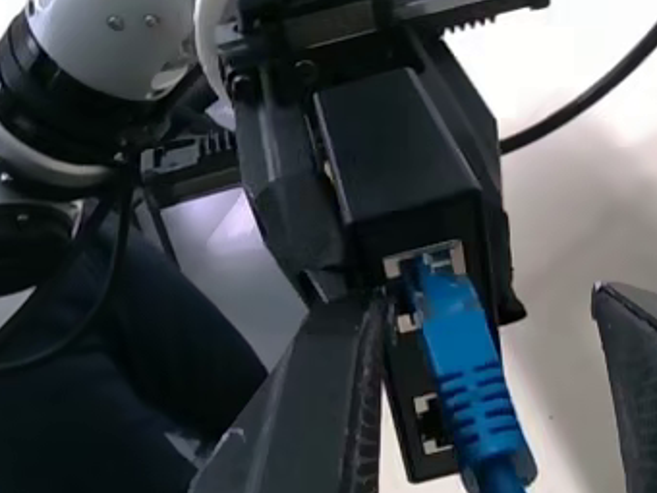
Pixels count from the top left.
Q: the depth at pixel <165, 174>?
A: 21.2 cm.
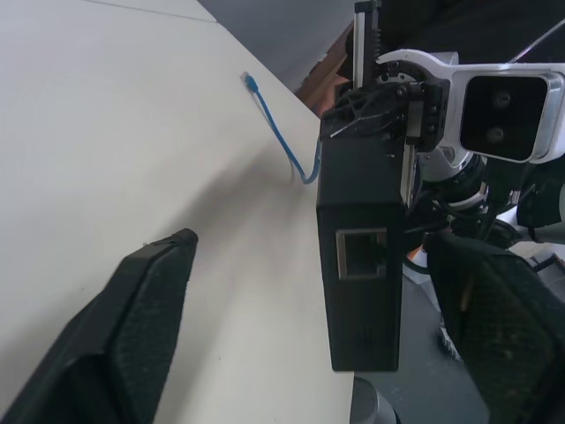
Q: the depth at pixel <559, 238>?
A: 31.5 cm.
